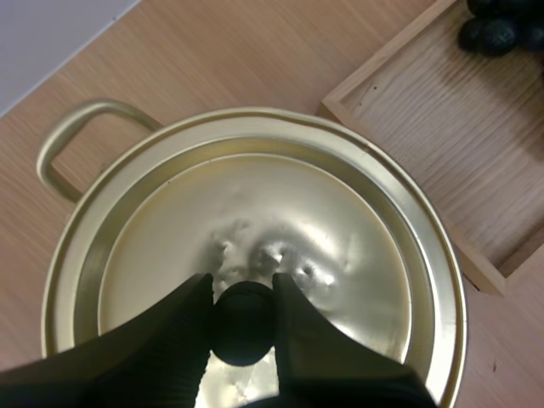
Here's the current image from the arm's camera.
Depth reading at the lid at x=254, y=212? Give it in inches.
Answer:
5.7 in.
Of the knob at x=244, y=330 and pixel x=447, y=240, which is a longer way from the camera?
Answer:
Pixel x=447, y=240.
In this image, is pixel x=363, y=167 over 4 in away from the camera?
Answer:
Yes.
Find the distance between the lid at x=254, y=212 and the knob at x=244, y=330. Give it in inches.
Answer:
2.0 in.
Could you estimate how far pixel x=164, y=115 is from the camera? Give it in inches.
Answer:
9.0 in.
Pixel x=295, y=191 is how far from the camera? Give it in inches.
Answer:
5.7 in.
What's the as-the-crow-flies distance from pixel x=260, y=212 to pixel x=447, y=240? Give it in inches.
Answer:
3.0 in.
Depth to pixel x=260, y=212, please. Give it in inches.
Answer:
5.7 in.
